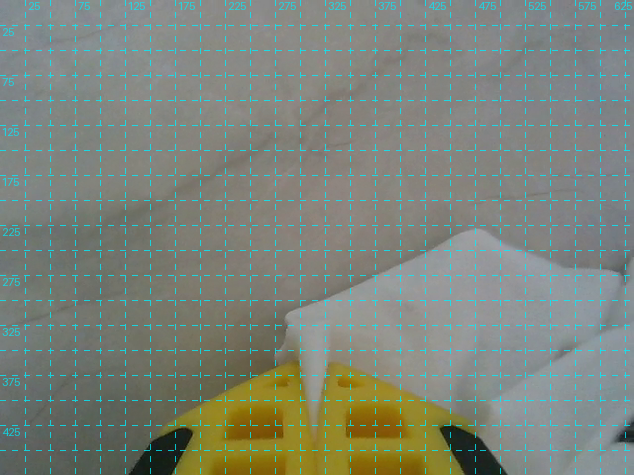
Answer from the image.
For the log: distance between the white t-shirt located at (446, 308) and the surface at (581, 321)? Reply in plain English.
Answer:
It's about 0.059 metres.
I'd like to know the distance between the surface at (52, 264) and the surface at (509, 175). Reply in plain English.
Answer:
It comes to 0.148 metres.
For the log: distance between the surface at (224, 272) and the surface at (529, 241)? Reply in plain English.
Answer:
~0.121 metres
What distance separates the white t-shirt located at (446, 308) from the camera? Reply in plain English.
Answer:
About 0.110 metres.
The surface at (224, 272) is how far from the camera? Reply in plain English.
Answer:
The surface at (224, 272) sits about 0.095 metres away.
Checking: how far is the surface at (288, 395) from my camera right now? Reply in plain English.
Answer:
0.074 metres.
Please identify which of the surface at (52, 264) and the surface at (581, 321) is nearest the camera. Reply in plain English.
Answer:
I'd say the surface at (52, 264).
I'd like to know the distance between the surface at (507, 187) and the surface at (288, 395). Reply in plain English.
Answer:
It's about 0.117 metres.
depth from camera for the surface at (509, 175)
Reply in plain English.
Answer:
It's roughly 0.147 metres from the lens.
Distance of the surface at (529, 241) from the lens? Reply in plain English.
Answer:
The surface at (529, 241) sits about 0.152 metres away.
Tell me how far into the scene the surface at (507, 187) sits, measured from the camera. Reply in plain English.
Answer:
0.146 metres.
